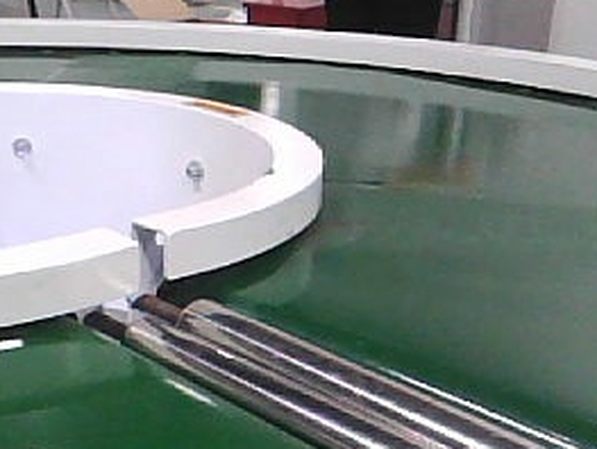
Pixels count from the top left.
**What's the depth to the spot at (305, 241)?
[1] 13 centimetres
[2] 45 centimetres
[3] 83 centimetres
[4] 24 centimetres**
3

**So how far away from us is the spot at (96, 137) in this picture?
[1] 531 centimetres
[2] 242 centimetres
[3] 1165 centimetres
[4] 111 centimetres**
4

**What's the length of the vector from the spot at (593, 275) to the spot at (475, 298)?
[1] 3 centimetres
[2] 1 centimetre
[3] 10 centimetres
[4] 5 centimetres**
3

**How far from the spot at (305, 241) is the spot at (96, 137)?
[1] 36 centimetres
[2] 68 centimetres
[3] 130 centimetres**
1

